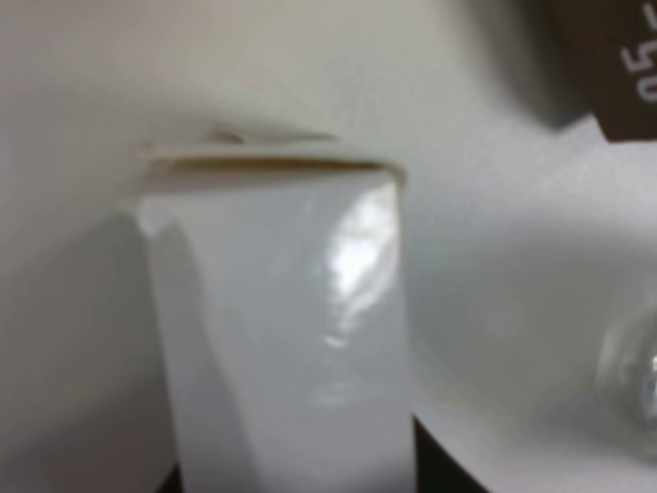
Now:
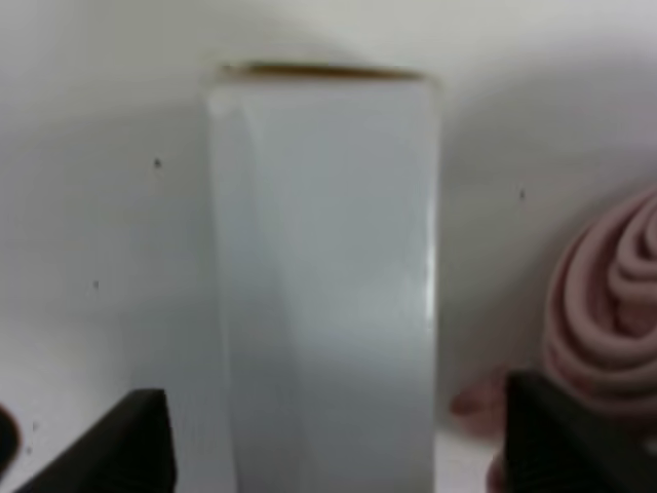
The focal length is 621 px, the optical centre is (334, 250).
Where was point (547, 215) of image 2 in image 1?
out of view
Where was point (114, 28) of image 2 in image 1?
out of view
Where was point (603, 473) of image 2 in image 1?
on the gripper
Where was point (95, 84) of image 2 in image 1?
out of view
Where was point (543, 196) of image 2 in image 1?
out of view
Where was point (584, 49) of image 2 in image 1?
out of view
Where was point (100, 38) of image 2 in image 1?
out of view
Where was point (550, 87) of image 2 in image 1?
out of view
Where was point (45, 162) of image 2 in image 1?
out of view
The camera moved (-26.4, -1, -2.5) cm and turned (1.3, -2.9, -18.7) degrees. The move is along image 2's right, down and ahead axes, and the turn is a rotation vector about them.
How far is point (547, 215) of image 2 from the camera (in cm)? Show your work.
In image 1: out of view, so can't triangulate
Estimated depth ~ 15.0 cm
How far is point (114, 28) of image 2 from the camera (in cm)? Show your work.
In image 1: out of view, so can't triangulate
Estimated depth ~ 13.9 cm
